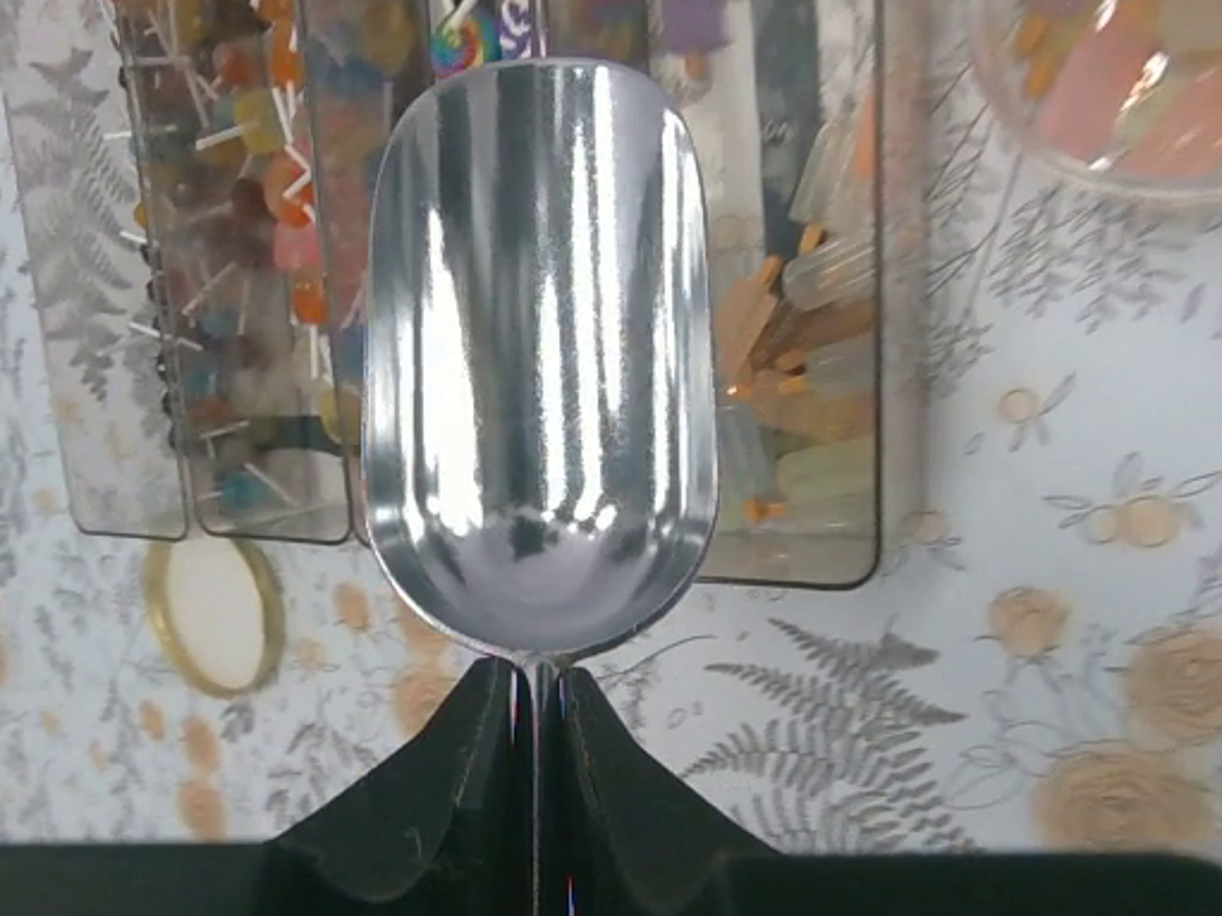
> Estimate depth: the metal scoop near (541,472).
14.8 centimeters
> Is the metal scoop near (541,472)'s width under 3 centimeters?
no
